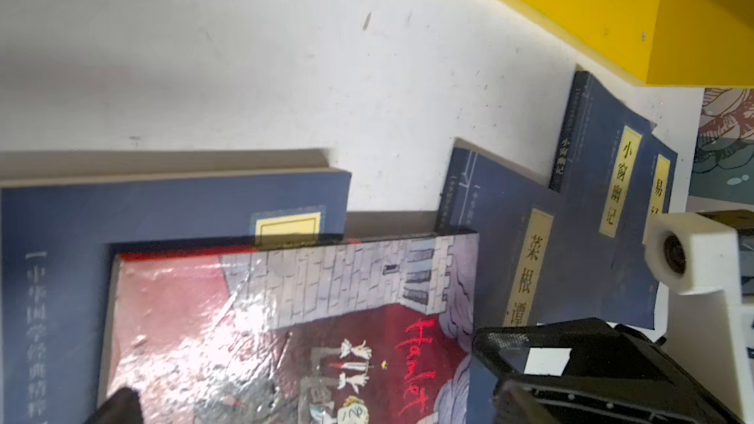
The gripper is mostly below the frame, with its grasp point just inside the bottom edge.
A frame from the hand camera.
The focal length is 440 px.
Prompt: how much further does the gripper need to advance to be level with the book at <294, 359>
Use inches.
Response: 2.4 in

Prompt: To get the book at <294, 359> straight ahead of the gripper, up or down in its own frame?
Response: down

